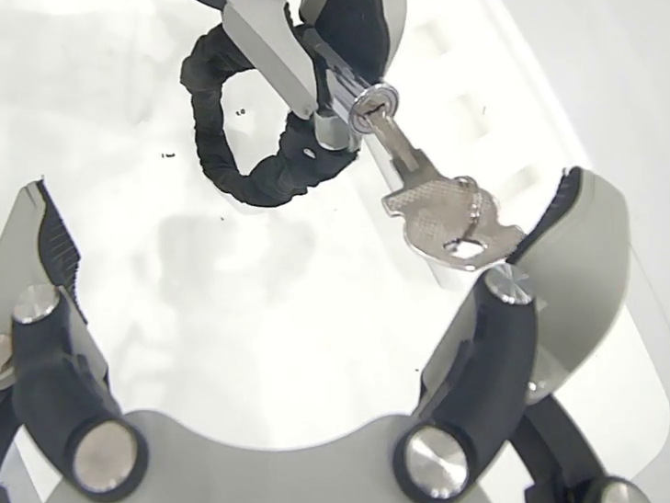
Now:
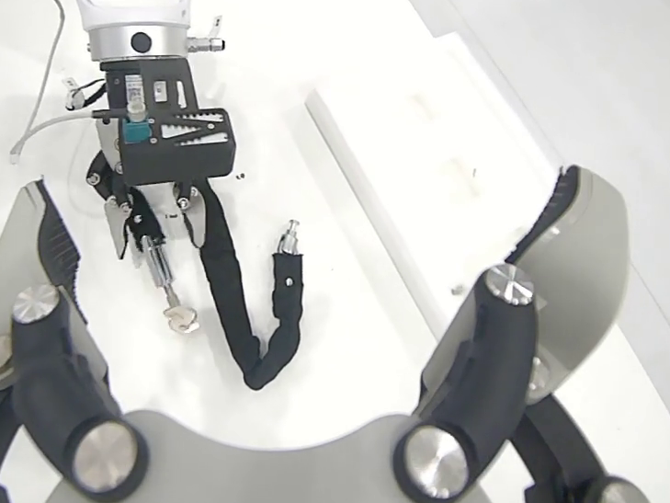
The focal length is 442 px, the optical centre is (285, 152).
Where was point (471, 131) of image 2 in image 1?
[483, 68]
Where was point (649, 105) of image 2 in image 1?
[638, 33]
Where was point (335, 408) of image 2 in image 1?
[338, 343]
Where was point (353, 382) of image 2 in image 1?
[355, 319]
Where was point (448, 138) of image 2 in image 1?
[459, 74]
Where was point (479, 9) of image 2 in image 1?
out of view
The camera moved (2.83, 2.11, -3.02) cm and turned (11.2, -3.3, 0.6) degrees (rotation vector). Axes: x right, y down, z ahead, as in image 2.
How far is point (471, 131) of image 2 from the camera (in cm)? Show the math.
Same point in image 1: (483, 68)
Lens distortion: small
With the camera's turn undone = (483, 68) rotated by (-11.2, 3.3, -0.6) degrees = (510, 152)
Parallax in x = 510 − 471 = 39 px
Pixels from centre = 510 − 285 = 225 px
Depth = (focal length × move right − pixels from centre × move ahead) ÷ parallax = (442 × 2.83 − 225 × (-3.02)) ÷ 39 = (1250.86 − (-679.5)) ÷ 39 = 1930.36 ÷ 39 = 49.5 cm
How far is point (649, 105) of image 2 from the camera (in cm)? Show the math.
Same point in image 1: (638, 33)
Lens distortion: too large to triangulate
Depth by eye ≈ 137.7 cm
